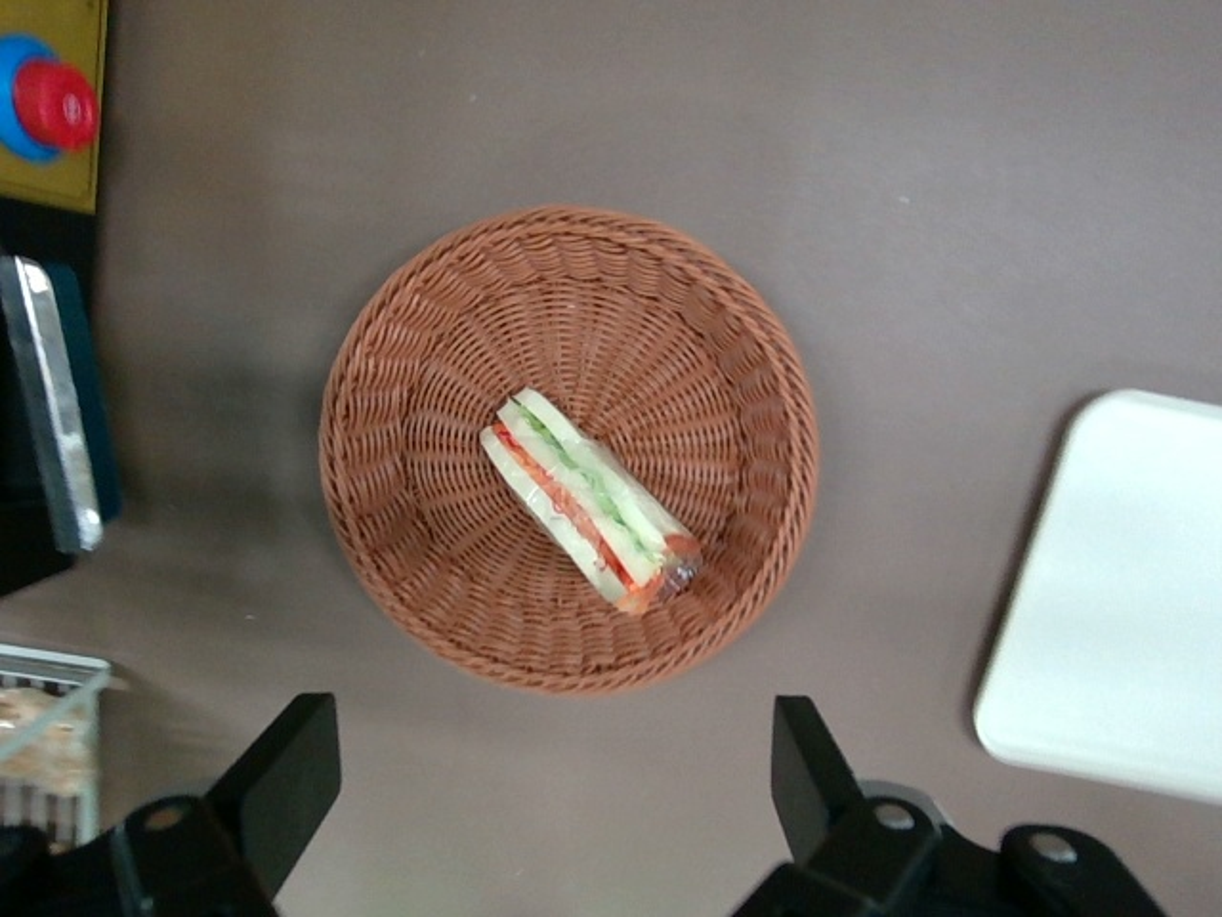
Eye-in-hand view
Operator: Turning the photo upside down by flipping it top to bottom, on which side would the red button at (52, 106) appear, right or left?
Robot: left
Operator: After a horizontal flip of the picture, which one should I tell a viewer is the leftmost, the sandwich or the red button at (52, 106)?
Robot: the sandwich
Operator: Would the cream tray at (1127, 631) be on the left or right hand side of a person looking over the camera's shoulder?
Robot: right
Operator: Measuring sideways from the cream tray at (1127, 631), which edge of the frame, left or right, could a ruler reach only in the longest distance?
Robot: left
